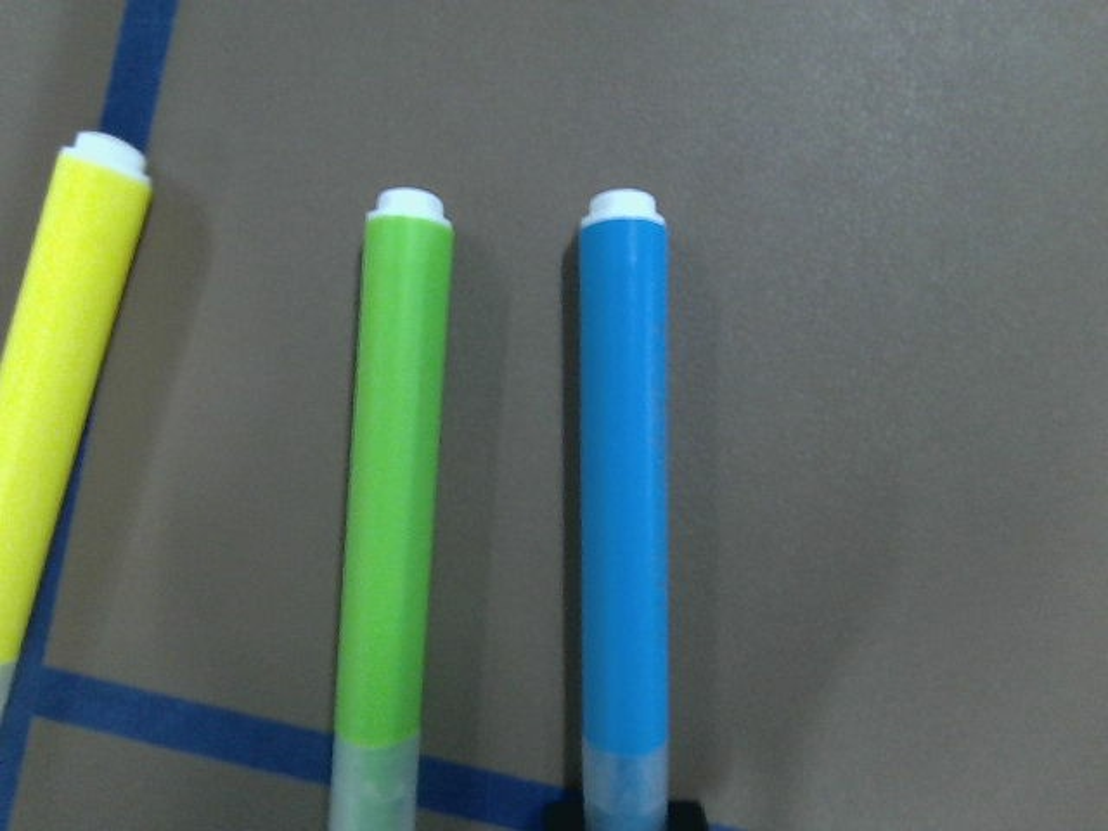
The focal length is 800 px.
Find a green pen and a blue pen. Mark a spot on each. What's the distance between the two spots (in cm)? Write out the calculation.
Green pen: pixel (409, 238), depth: about 14.2 cm
Blue pen: pixel (625, 624), depth: about 13.7 cm
Offset in the image plane: about 7.7 cm
Depth offset = 14.2 - 13.7 = 0.5 cm
Straight-line distance = sqrt(offset in the image plane^2 + depth offset^2) = sqrt(7.7^2 + 0.5^2) = 7.7 cm
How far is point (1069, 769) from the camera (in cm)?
15.1
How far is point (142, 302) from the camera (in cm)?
15.7
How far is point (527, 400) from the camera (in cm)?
15.5
